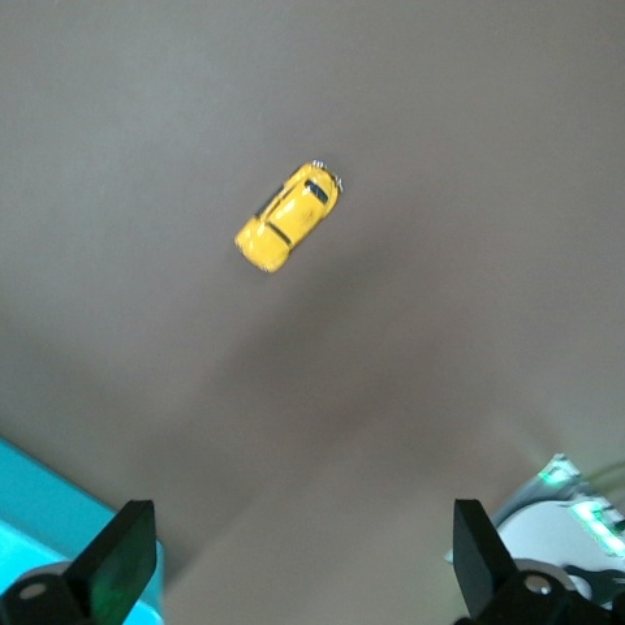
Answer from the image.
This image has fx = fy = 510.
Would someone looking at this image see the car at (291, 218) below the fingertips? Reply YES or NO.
NO.
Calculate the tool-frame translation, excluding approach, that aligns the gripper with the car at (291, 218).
The gripper should go 3 centimetres left and 12 centimetres up.
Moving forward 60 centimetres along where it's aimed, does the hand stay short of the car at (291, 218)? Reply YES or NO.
NO.
